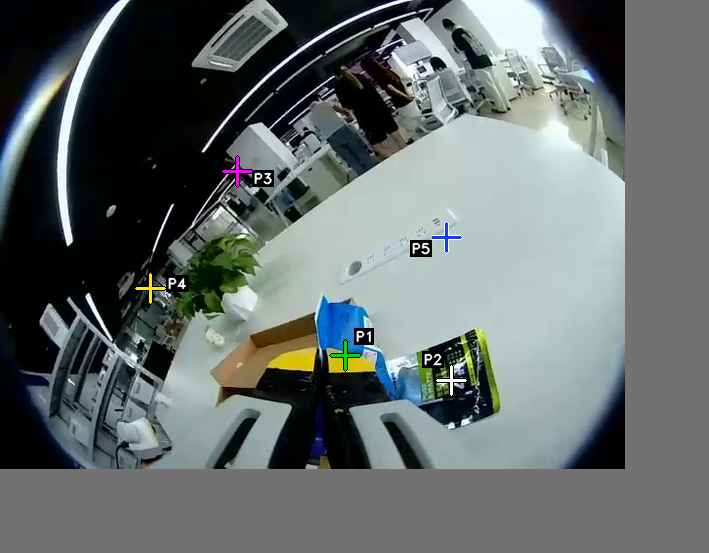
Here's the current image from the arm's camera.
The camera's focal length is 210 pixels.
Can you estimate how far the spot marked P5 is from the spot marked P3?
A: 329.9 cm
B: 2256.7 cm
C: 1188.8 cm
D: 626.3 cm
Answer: D
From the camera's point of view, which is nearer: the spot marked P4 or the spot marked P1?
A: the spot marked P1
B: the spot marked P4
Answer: A
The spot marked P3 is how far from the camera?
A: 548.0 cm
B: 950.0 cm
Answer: A
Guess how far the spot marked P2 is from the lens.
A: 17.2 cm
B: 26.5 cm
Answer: A
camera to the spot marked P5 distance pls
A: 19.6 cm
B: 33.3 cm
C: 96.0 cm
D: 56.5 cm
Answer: B
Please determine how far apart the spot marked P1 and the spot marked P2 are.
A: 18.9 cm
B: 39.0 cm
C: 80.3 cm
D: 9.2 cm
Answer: A
